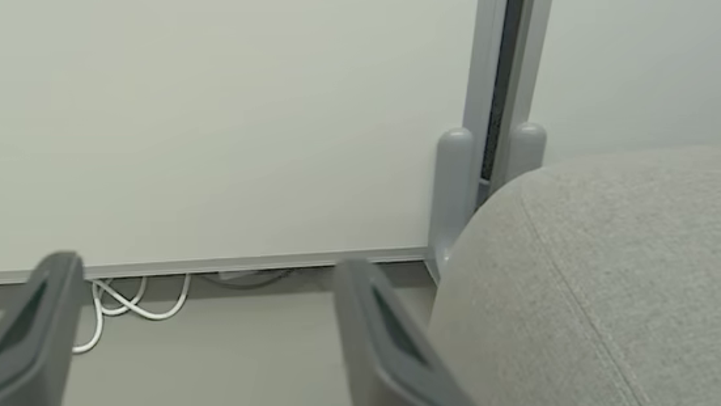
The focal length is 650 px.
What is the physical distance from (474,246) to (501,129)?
350mm

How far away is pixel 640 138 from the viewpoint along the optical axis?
2.727ft

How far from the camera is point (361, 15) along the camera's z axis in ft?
2.279

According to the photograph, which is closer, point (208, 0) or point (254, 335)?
point (208, 0)

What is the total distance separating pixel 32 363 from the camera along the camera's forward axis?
0.239 ft

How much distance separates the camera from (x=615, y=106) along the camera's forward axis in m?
0.807

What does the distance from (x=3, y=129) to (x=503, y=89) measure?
57.8 cm

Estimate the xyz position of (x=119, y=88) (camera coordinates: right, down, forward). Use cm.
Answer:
(-26.6, -13.0, 68.3)

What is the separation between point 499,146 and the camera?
32.06 inches

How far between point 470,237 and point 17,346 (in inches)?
17.70

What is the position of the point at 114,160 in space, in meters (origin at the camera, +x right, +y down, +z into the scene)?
(-0.290, -0.053, 0.724)

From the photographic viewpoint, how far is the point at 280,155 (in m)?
0.760

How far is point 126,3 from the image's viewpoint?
0.640 m

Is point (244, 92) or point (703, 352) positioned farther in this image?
point (244, 92)

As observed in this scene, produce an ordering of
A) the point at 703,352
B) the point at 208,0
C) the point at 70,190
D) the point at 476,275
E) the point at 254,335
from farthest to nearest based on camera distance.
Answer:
the point at 254,335 → the point at 70,190 → the point at 208,0 → the point at 476,275 → the point at 703,352

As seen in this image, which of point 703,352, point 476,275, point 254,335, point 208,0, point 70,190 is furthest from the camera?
point 254,335

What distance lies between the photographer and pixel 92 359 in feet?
2.483

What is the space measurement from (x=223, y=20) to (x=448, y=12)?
9.24 inches

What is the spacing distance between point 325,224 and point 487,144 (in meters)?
0.215

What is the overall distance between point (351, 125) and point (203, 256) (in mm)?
254

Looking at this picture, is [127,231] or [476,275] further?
[127,231]

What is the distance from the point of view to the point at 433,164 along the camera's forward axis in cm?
80.3

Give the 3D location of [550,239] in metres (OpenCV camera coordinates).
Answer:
(0.112, 0.022, 0.420)
